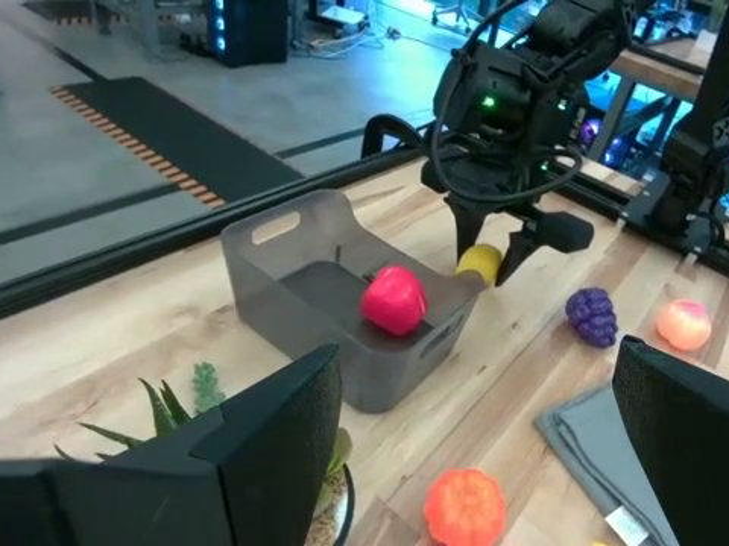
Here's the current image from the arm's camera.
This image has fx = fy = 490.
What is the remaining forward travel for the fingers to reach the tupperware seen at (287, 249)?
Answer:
366 millimeters
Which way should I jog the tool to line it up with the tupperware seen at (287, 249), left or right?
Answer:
left
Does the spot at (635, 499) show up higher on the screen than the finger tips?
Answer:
no
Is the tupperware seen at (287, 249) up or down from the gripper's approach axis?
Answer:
down
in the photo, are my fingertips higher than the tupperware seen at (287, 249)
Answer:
no
